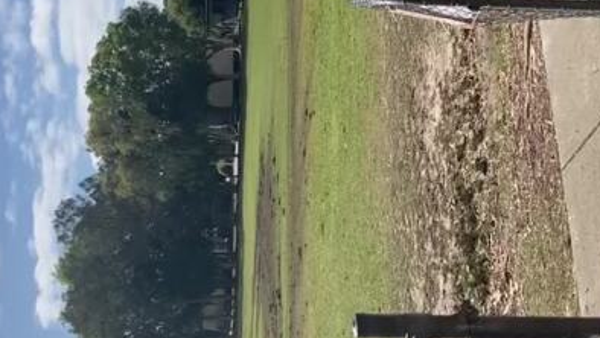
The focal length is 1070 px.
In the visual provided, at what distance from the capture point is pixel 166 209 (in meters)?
53.7

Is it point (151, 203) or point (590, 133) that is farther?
point (151, 203)

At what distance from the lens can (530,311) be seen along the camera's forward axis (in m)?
7.63

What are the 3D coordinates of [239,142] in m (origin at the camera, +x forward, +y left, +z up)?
(35.85, 2.01, 0.89)

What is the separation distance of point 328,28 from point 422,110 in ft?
18.5

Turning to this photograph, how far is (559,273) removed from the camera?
23.7 feet

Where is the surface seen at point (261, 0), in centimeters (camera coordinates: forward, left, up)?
(2880, 104, 450)

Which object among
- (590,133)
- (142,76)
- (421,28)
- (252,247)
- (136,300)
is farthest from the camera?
(136,300)

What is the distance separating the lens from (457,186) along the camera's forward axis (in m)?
9.22

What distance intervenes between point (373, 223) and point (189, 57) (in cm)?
3642

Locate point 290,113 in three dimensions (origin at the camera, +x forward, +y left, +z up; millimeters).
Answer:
(19624, 182, 1014)

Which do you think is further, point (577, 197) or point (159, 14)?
point (159, 14)

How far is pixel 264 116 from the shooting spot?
2586 cm

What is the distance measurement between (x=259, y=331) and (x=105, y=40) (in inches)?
1143

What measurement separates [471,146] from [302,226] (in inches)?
321

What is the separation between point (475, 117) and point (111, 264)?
49.5 m

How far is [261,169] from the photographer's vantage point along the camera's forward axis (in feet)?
84.0

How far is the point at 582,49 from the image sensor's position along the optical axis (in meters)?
7.08

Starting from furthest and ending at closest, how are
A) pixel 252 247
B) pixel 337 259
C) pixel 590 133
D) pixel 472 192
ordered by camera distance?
pixel 252 247
pixel 337 259
pixel 472 192
pixel 590 133

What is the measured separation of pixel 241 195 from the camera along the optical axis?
34788 mm

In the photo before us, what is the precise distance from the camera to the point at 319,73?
16381 millimetres

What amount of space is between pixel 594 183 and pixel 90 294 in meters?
53.3

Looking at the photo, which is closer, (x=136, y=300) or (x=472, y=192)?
(x=472, y=192)
